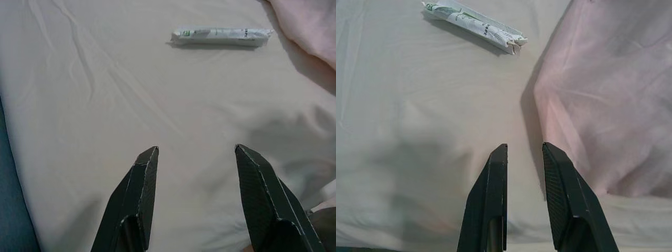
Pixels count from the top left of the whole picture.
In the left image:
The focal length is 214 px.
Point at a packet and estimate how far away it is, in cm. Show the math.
Position in the image: (220, 35)
Opposite edges: (171, 35), (269, 38)
Apparent size = sqrt((269 - 171)^2 + (38 - 35)^2) = 98 px
Physical size: about 14.3 cm
Distance = focal length * physical size / apparent size = 214 * 14.3 / 98 = 31.2 cm
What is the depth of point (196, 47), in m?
0.313
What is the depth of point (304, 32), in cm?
31.4
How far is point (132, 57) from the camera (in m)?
0.302
